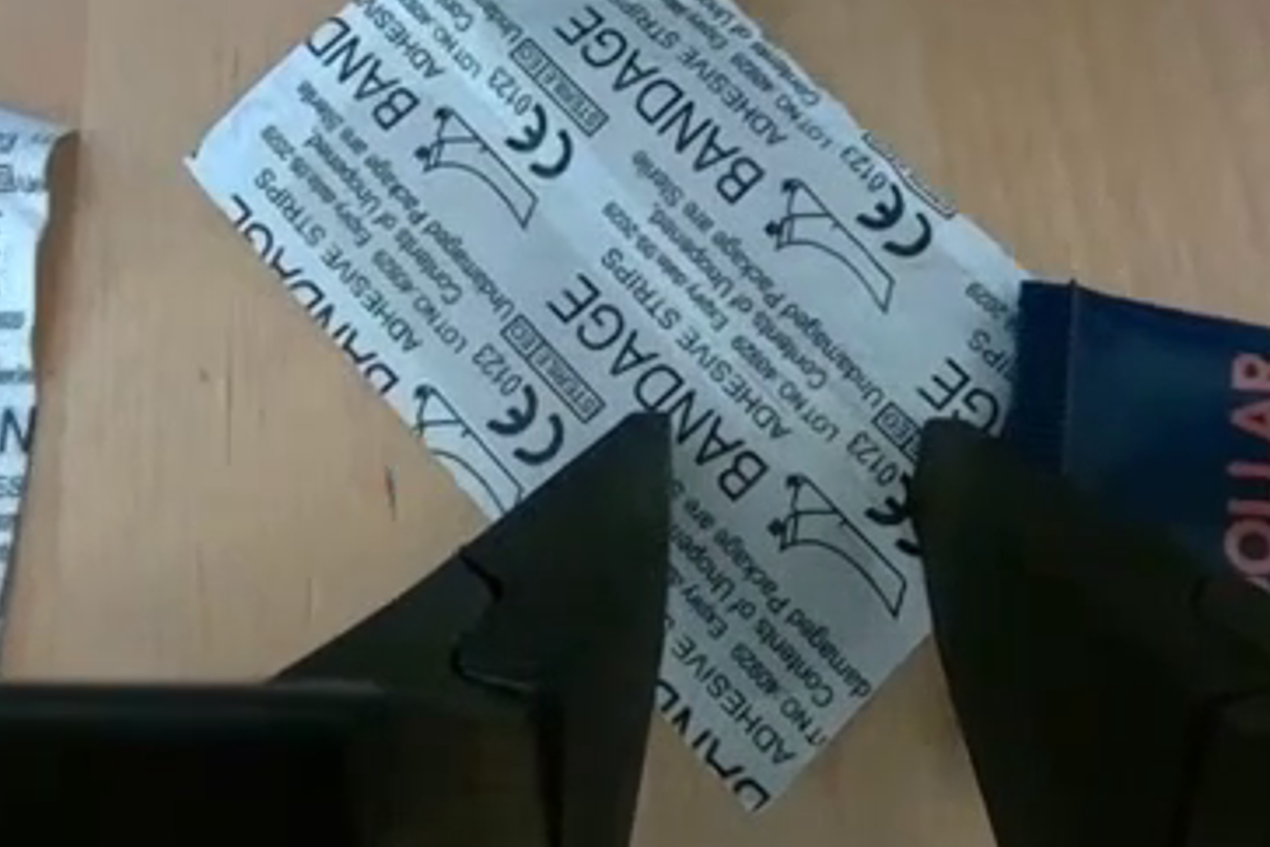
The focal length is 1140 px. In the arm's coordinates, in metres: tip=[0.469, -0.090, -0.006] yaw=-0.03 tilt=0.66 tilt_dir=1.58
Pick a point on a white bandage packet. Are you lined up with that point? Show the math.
White bandage packet: at (607, 274)
Where the gripper would land if it went straight down: (793, 463)
Offset right in the image: about -0.018 m
Offset up in the image: about 0.017 m
Image right, in the arm's axes = (cos(yaw), sin(yaw)) = (cos(-0.03), sin(-0.03)) = (1.000, -0.030)
Image up, in the arm's axes = (-sin(yaw), cos(yaw)) = (0.030, 1.000)
Move = offset right * image right + offset up * image up = -0.018 * (1.000, -0.030) + 0.017 * (0.030, 1.000) = (-0.017, 0.018) m
Goal = tip + move = (0.469, -0.090) + (-0.017, 0.018) = (0.452, -0.072) m
Distance to move = sqrt((-0.017)^2 + 0.018^2) = 0.025 m
Lined up (within 0.02 m)? 0.025 >= 0.02, so no
